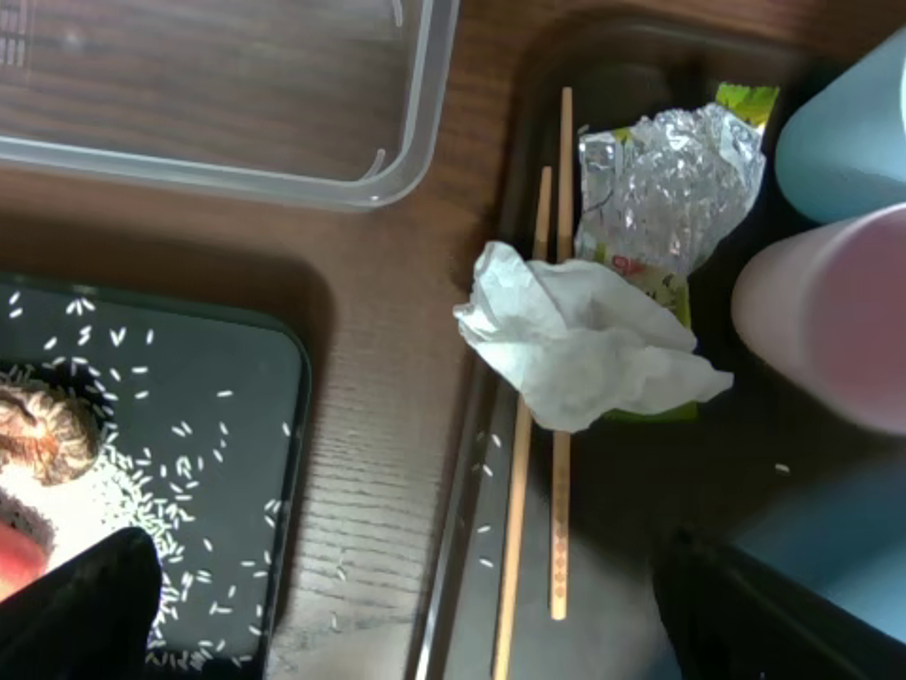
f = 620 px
Compared to the light blue cup at (897, 138), which way vertically is the white napkin at (586, 346) in the image, down or up?
A. up
B. down
B
Name the horizontal side of the gripper, as seen in the picture, where the light blue cup at (897, 138) is.
A. left
B. right
B
Which horizontal direction in the frame should the gripper slide to line up with the white napkin at (586, 346)?
A. right
B. left
A
To bring the pink cup at (871, 299) to the white napkin at (586, 346), should the robot move it toward the left or the right side of the image?
A. left
B. right
A
Does the gripper overshoot the white napkin at (586, 346) with its fingertips when it advances 20 cm in its pointing direction?
A. Yes
B. No
A
